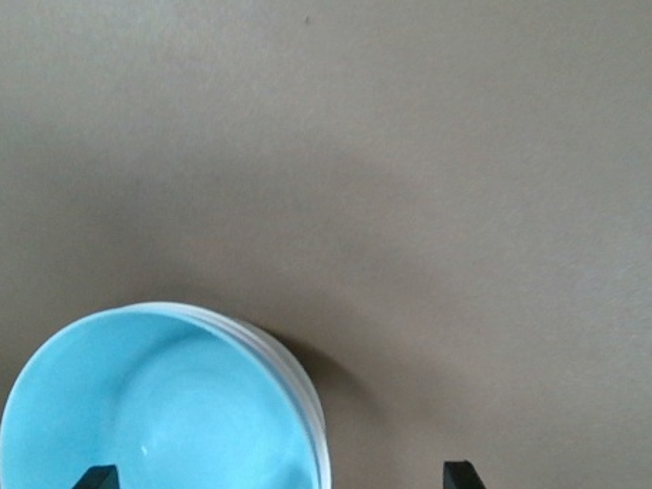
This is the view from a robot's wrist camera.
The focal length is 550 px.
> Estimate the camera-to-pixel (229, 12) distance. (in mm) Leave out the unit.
234
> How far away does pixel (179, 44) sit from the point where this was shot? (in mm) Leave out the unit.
238
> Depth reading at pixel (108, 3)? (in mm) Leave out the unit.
246
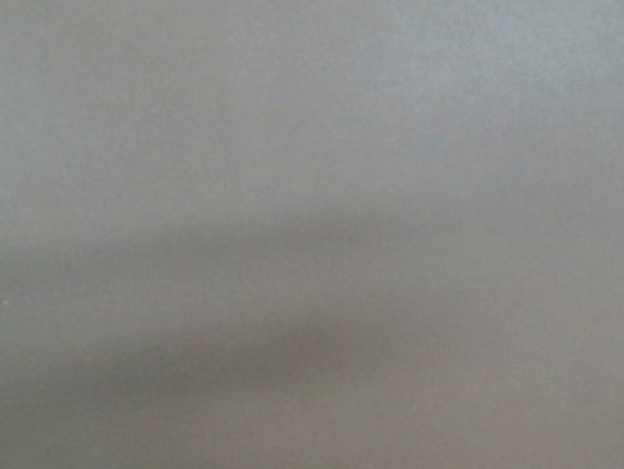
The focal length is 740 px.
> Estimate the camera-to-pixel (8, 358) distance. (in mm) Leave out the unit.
662
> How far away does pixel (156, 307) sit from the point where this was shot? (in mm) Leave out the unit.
638
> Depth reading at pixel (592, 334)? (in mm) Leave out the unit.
593
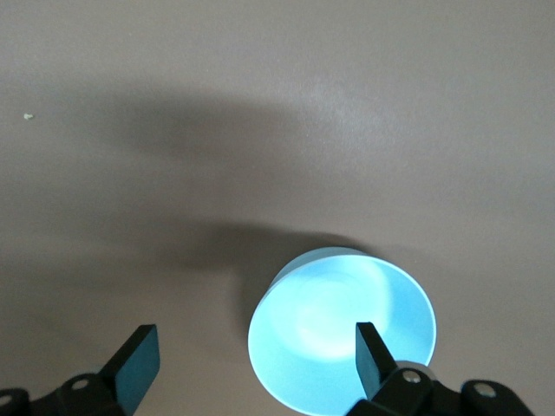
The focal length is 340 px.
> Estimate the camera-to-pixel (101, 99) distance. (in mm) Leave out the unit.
214
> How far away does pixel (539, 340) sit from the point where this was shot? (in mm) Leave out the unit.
264
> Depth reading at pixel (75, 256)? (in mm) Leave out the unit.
238
